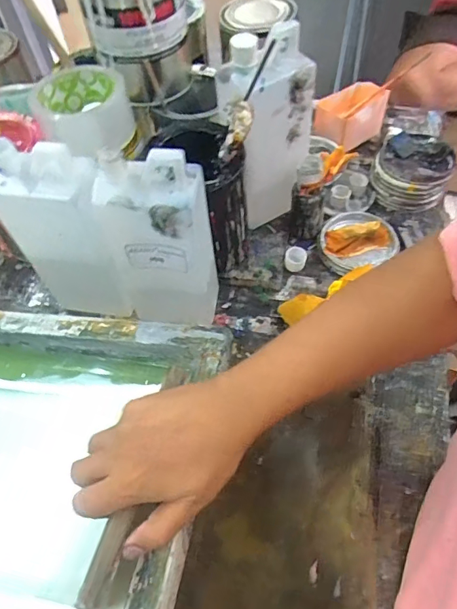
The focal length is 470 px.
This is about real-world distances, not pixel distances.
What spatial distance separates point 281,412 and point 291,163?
355 mm

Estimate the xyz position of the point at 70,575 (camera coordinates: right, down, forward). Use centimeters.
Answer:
(-13.9, 24.2, 39.5)

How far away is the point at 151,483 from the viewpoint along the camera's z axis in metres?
0.320

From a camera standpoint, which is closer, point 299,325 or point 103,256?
point 299,325

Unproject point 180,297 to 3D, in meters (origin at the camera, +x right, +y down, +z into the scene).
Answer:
(-0.053, -0.003, 0.536)

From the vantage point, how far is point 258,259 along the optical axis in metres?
0.613

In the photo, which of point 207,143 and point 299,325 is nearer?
point 299,325

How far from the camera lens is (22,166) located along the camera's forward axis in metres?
0.444

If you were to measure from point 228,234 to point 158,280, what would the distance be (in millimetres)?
102

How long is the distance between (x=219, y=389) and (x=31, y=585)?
248 mm

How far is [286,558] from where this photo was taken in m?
0.534

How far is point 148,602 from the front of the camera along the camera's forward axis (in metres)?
0.332

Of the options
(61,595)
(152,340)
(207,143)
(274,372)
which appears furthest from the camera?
(207,143)

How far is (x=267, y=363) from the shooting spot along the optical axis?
34.9 cm

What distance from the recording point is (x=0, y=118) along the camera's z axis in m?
0.569

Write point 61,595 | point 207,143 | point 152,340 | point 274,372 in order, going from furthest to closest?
point 207,143 > point 152,340 > point 61,595 > point 274,372

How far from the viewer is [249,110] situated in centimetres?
46.2

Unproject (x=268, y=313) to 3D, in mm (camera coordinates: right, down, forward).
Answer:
(52, 17, 580)

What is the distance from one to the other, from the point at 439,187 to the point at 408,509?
1.417ft

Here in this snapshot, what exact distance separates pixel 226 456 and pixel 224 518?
26.4 centimetres

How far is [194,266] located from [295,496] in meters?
0.300

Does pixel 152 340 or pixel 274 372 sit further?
pixel 152 340

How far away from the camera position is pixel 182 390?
1.171ft
